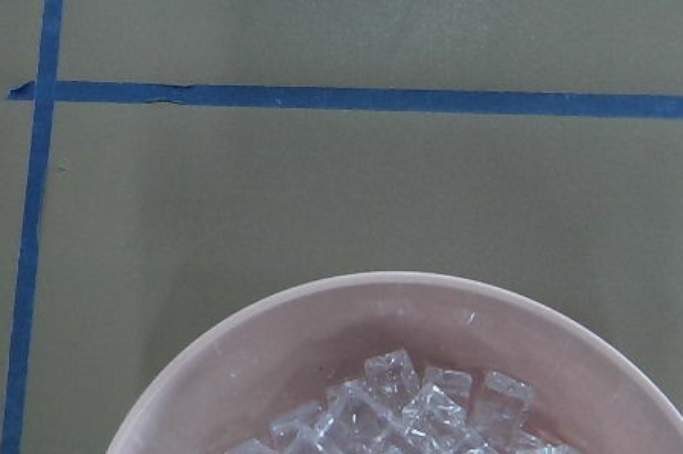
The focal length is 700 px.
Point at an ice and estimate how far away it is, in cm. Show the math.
Location: (391, 377)
Opposite edges: (383, 355), (401, 409)
Apparent span = sqrt((401 - 383)**2 + (409 - 355)**2) = 57 px
True span ~ 2.3 cm
Depth = focal length * true span / apparent span = 700 * 2.3 / 57 = 28.2 cm
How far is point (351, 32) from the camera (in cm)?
32.9
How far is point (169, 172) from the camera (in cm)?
33.3
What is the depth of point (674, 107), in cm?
31.1
